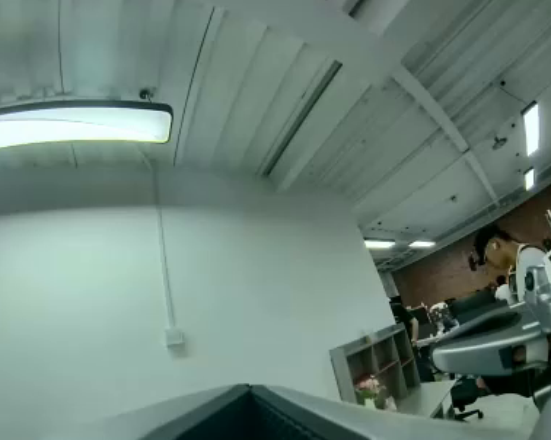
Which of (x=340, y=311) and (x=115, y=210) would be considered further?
(x=340, y=311)

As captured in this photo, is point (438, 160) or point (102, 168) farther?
point (438, 160)

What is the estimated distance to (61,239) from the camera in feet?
3.008

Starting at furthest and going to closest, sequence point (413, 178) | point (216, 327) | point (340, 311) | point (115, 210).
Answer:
point (413, 178) → point (340, 311) → point (115, 210) → point (216, 327)

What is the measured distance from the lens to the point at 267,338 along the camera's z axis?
3.922 feet

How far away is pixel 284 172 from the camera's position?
6.159ft

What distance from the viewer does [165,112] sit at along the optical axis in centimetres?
93.7

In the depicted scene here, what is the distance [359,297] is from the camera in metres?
1.826

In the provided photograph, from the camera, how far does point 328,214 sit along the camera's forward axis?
7.448ft

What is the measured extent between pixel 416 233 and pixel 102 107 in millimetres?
5647

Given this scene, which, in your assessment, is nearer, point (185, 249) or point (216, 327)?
point (216, 327)

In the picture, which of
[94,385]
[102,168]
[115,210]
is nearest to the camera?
[94,385]

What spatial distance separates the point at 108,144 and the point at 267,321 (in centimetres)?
158.9

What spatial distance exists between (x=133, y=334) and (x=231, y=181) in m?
1.354

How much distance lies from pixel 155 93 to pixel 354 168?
6.436ft

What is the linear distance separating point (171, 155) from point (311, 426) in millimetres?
1772

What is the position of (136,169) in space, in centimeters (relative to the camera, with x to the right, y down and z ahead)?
(-98.8, -40.9, 144.0)

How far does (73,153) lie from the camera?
45.67 inches

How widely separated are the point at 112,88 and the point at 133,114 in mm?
401

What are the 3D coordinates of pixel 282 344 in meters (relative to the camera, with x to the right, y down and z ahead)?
(0.056, 0.766, 1.219)

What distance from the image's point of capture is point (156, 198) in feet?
4.540

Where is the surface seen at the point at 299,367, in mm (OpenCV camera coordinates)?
(176, 917, 1180)

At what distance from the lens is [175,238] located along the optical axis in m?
1.286
